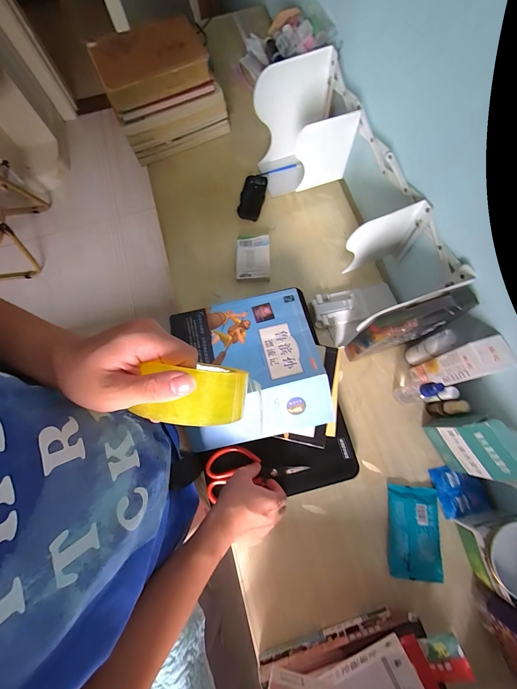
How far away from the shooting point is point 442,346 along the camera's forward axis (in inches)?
17.63

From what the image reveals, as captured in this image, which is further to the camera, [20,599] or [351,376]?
[351,376]

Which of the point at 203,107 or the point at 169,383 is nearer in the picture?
the point at 169,383

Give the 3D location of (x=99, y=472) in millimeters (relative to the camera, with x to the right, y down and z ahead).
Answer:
(-129, 104, 232)

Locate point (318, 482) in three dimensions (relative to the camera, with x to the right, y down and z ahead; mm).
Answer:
(98, 227, 467)

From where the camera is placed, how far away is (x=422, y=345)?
485 mm

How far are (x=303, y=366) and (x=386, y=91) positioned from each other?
69.68 inches

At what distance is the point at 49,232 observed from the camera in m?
1.503

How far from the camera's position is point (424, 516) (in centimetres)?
46.3

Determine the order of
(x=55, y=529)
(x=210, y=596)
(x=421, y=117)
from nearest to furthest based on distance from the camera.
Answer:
(x=55, y=529) < (x=210, y=596) < (x=421, y=117)

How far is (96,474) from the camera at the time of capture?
229 millimetres

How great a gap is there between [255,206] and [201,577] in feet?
2.103

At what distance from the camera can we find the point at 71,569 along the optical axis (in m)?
0.195

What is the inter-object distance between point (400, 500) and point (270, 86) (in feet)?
2.551

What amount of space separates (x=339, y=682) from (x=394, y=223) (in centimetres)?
62.1

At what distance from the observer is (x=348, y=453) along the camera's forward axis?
0.478 meters

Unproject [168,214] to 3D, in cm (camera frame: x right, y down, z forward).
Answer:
(-21.1, -30.5, 66.9)

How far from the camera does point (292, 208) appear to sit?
64.2cm

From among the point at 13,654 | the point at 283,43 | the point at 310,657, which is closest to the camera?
the point at 13,654

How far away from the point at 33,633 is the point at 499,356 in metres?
0.504

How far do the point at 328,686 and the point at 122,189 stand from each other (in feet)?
6.544

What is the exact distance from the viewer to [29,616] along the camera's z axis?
0.539 feet
